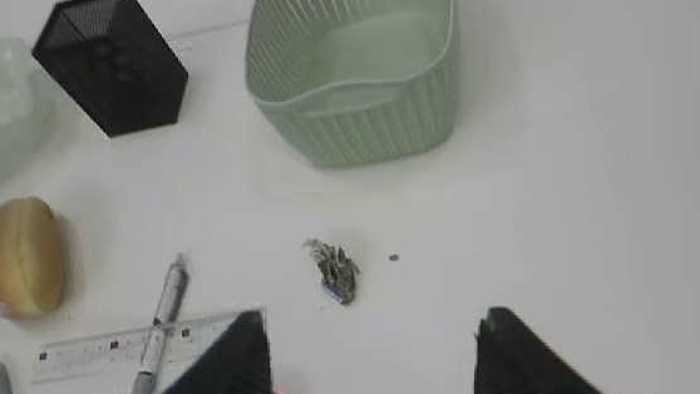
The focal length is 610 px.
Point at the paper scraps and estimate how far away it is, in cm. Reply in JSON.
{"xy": [333, 271], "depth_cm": 41.3}
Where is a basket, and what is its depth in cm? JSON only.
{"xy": [373, 123], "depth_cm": 42.4}
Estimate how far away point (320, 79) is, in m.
0.548
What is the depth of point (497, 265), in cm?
40.1
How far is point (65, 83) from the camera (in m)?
0.532
